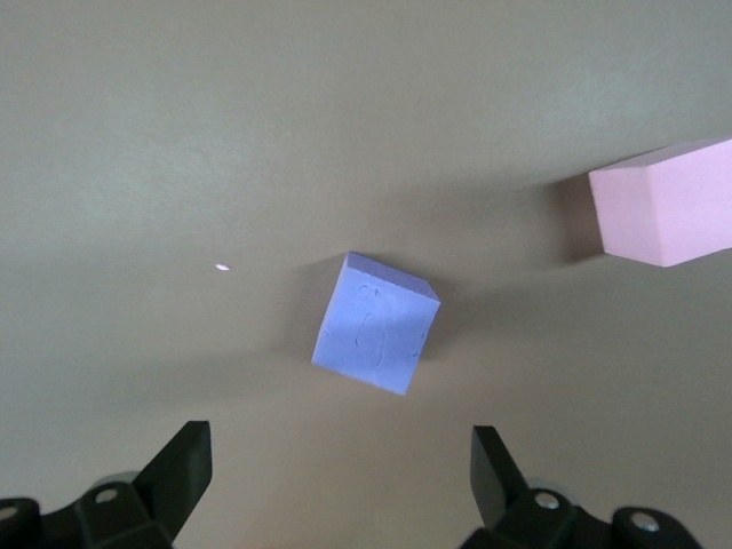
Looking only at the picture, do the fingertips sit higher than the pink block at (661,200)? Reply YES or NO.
NO.
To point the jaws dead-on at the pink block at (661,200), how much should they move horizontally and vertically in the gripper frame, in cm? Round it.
Move 17 cm right and 10 cm up.
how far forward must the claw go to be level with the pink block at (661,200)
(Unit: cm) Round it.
The pink block at (661,200): 9 cm.
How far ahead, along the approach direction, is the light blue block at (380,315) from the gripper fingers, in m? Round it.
0.09 m ahead.
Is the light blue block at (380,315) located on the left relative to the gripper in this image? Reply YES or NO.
NO.
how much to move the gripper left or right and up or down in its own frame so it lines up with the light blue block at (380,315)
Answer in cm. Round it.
Shift 2 cm right and 3 cm up.
